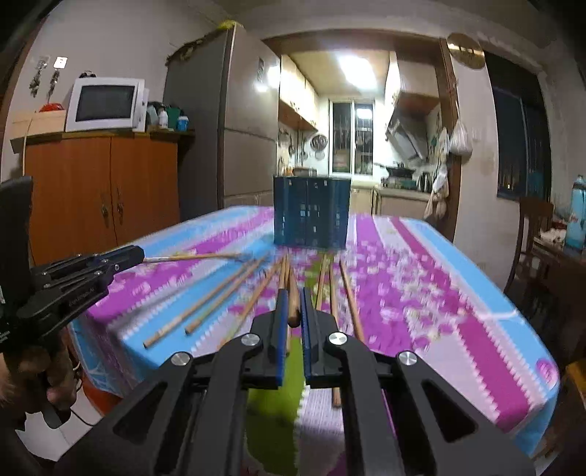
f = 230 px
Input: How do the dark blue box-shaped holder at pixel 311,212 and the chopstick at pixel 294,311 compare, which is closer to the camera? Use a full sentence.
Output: Of the dark blue box-shaped holder at pixel 311,212 and the chopstick at pixel 294,311, nearest the camera position is the chopstick.
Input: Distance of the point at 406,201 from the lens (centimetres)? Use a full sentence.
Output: In this image, the depth of the point at 406,201 is roughly 162.5 cm.
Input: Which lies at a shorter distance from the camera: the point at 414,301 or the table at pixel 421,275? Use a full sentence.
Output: Between the point at 414,301 and the table at pixel 421,275, the one that comes first in depth is the point at 414,301.
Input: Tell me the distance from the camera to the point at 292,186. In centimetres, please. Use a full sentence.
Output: The estimated depth of the point at 292,186 from the camera is 40.2 cm.
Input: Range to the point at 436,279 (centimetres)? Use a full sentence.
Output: The range from the camera to the point at 436,279 is 30.2 cm.
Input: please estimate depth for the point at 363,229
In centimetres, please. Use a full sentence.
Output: Judging by eye, the point at 363,229 is 59.8 cm from the camera.
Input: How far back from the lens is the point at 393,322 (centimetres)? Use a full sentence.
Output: The point at 393,322 is at a depth of 21.4 cm.
